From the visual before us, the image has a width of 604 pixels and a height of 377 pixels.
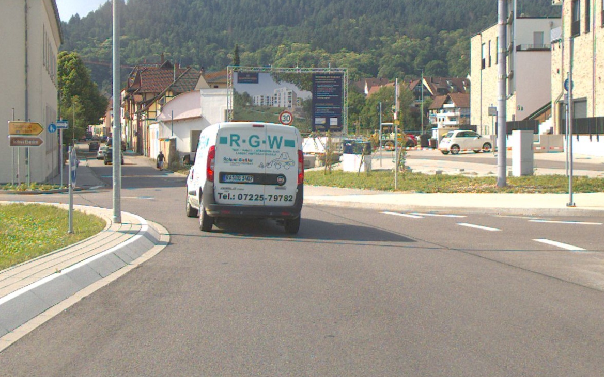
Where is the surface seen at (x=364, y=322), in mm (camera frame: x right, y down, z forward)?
(534, 1103, 7333)

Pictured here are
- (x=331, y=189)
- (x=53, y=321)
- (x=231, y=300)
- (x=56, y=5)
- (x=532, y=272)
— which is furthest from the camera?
(x=56, y=5)

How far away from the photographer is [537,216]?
18.7 metres

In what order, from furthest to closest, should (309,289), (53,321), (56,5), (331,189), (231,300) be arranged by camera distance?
(56,5) > (331,189) > (309,289) > (231,300) > (53,321)

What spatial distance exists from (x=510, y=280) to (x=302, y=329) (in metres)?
3.85

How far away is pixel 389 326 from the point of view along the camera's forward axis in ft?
24.1

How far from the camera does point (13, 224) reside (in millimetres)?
15953

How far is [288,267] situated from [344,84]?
35.6m

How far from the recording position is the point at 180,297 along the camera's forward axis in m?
8.21

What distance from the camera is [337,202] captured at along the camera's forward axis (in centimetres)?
2239

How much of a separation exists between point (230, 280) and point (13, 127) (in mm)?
23429

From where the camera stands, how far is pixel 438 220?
17992 mm

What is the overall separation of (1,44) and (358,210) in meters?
22.5

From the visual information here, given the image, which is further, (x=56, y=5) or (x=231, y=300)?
(x=56, y=5)

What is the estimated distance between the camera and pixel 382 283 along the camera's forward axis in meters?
9.35

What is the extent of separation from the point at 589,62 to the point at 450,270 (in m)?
47.4

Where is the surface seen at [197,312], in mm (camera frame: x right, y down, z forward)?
(-930, 1051, 7444)

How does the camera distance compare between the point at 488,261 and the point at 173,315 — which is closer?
the point at 173,315

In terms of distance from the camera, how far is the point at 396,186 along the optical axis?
2564 cm

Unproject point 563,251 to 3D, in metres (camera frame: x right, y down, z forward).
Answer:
(4.00, 0.91, 13.06)

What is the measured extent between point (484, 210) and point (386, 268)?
989 centimetres

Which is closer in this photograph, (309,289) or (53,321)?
(53,321)

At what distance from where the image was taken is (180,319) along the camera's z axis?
727cm
